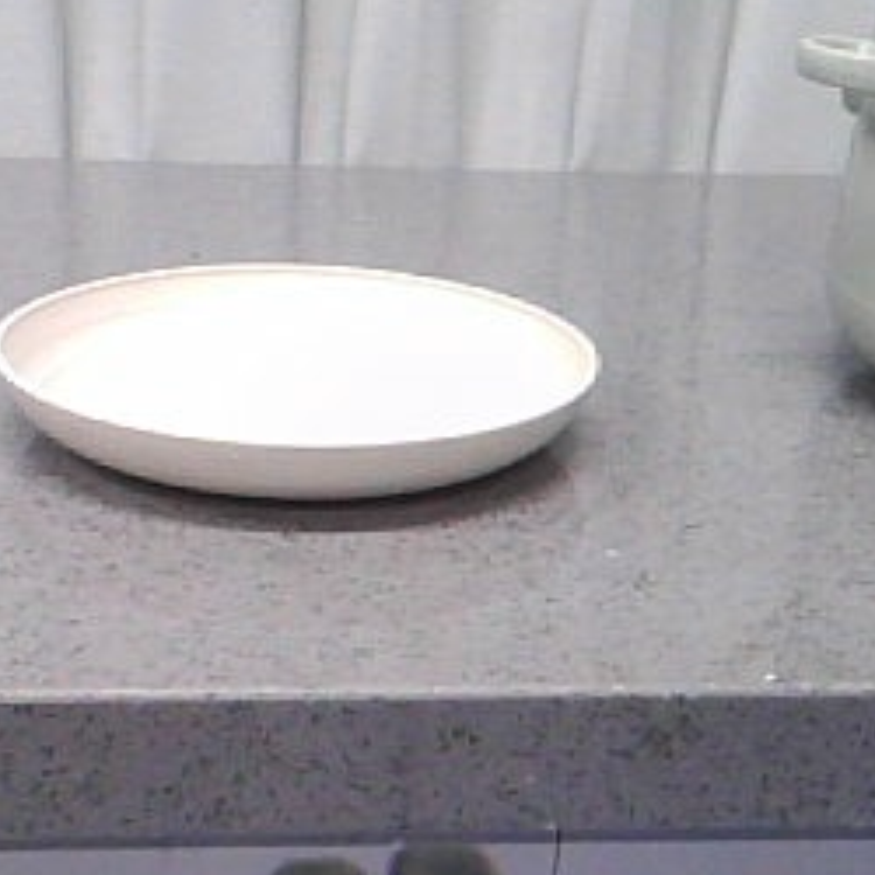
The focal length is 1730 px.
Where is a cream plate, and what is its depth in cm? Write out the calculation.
Pixel: (278, 379)
Edges: (8, 381), (589, 381)
Apparent span = 589 − 8 = 581 px
Real span ≈ 19.1 cm
Distance = focal length × real span ÷ apparent span = 1730 × 19.1 ÷ 581 = 56.9 cm
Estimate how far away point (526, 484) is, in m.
0.540
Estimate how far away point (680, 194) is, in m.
0.971
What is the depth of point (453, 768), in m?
0.421
